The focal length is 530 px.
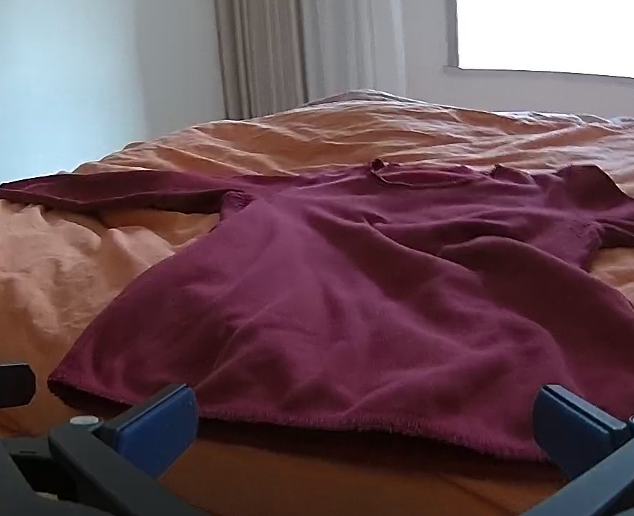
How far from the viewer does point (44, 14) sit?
5.859 ft

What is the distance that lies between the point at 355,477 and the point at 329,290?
0.17 metres

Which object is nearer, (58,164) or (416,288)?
(416,288)

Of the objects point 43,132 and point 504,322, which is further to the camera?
point 43,132

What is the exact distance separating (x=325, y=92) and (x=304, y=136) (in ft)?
7.48

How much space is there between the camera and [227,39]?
3062mm

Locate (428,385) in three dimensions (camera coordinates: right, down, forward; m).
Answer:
(0.056, 0.065, 0.257)

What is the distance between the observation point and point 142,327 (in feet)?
1.09

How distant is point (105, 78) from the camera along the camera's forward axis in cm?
219.8

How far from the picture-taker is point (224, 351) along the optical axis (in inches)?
11.91

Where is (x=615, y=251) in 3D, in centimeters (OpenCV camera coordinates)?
(28.2, -0.6, 44.2)

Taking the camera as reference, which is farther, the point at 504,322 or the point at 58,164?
the point at 58,164

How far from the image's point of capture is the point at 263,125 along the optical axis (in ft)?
3.04

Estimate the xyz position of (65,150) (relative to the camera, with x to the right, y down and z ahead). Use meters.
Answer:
(-1.075, -0.452, 2.023)

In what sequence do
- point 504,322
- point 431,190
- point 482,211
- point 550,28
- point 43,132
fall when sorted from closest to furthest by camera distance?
point 504,322 < point 482,211 < point 431,190 < point 43,132 < point 550,28

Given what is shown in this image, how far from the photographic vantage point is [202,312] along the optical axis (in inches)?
13.43

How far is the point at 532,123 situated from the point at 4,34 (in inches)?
73.11

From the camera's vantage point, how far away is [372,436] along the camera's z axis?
0.24 metres

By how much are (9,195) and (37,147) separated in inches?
56.82

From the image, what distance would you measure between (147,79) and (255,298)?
2.46 meters

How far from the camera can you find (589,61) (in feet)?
8.87

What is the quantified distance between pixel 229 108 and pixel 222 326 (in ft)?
10.24

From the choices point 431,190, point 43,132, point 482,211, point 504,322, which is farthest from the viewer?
point 43,132
